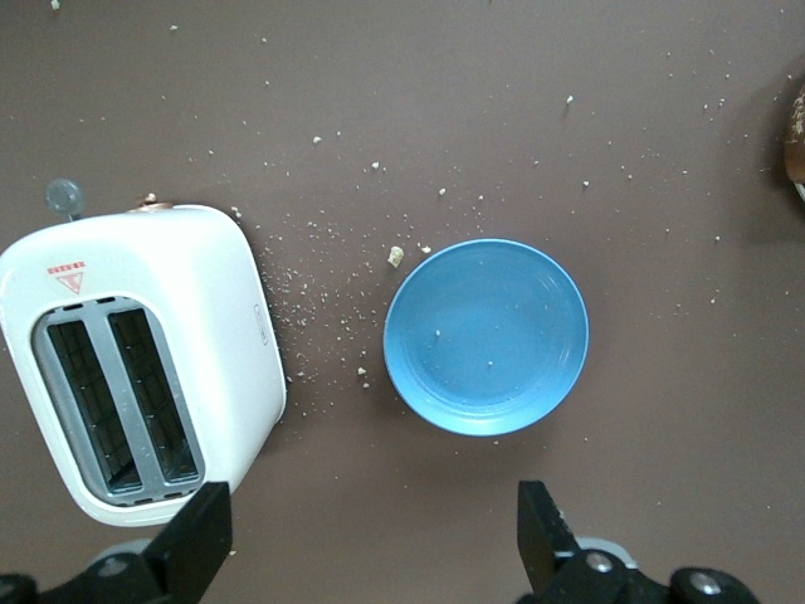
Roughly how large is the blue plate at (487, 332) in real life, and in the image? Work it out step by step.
Real size ≈ 19.6 cm
Edge pixels: (384, 337), (588, 337)
Size in pixels = 588 − 384 = 204 px
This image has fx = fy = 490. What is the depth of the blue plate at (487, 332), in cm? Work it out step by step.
Depth = focal length × real size / size in pixels = 490 × 19.6 / 204 = 47.1 cm
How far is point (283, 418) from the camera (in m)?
0.506
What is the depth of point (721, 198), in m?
0.467
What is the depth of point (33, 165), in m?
0.441
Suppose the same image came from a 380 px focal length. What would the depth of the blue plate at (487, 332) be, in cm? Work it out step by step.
Depth = focal length × real size / size in pixels = 380 × 19.6 / 204 = 36.5 cm
